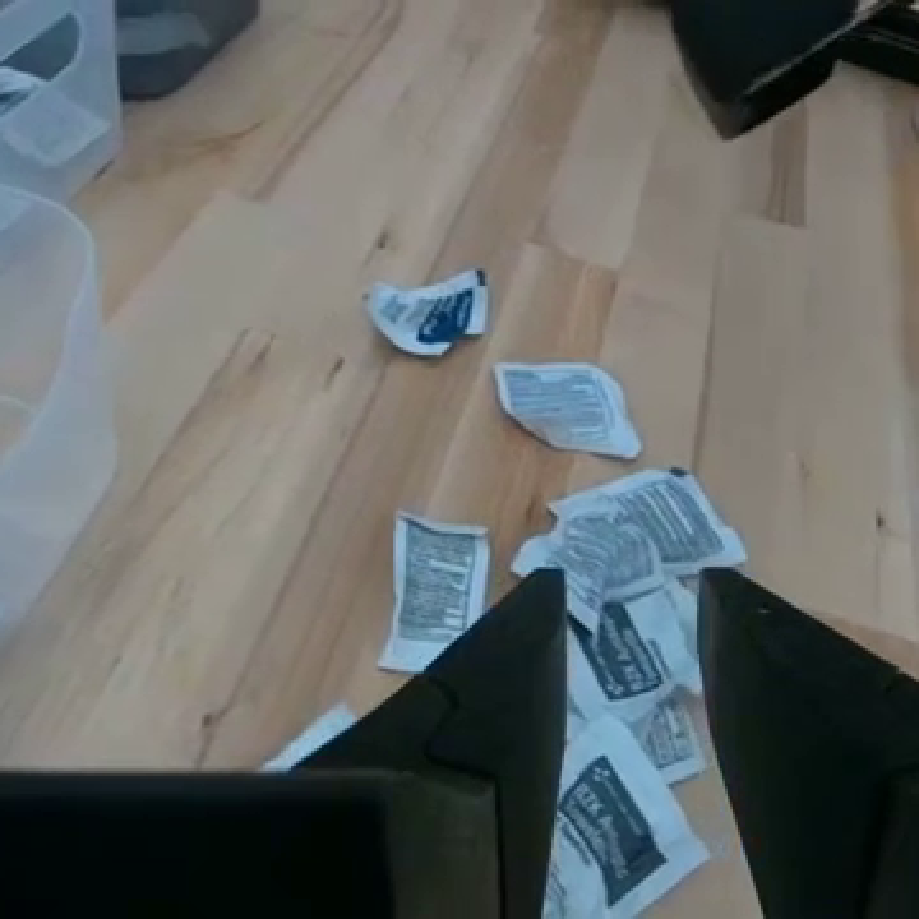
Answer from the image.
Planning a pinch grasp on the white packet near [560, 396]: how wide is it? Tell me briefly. Best guess: 4.8 cm.
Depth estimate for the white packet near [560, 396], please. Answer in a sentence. The camera is 31.3 cm from the white packet near [560, 396].
